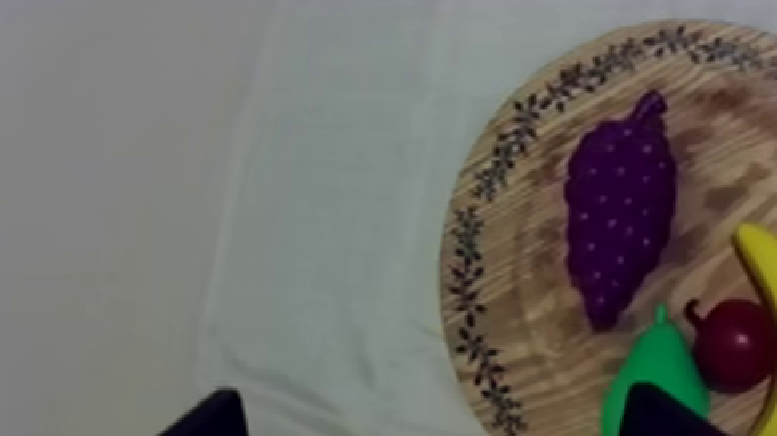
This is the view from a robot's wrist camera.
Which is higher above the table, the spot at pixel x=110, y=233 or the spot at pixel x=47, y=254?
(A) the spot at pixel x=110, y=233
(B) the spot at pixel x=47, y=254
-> B
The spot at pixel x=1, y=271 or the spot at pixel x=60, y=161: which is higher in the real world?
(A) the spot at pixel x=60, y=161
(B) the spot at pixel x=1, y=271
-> B
